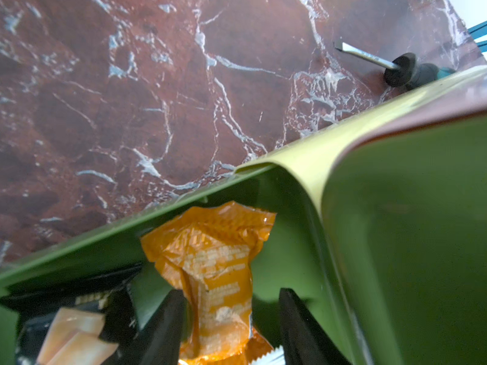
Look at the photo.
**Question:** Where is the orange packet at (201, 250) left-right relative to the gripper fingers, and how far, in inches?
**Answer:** 0.5 in to the left

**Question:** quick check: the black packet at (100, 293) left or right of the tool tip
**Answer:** Left

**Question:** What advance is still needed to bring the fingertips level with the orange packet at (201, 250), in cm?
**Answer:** Approximately 1.1 cm

